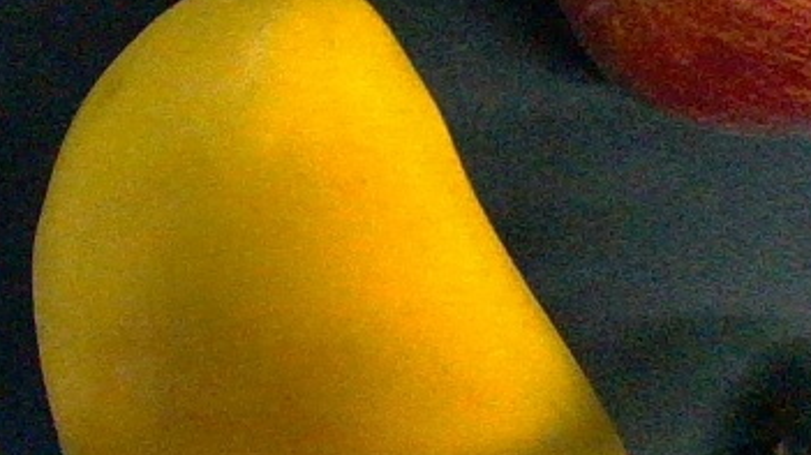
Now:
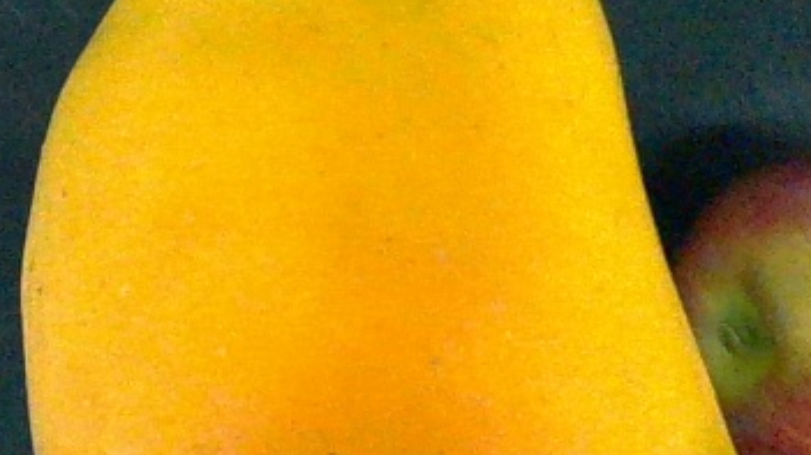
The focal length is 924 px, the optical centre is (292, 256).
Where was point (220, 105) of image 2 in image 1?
moved
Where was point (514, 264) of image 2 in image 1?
moved
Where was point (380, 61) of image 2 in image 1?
moved
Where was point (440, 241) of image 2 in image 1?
moved
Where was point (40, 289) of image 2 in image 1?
moved
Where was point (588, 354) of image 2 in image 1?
moved
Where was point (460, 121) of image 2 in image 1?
moved
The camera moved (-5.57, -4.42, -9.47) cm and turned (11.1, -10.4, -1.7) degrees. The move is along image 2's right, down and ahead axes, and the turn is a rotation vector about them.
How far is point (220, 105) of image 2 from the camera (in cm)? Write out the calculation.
Same point in image 1: it moved, so can't triangulate
Depth ≈ 7.3 cm
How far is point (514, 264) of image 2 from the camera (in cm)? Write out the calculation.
Same point in image 1: it moved, so can't triangulate
Depth ≈ 6.9 cm
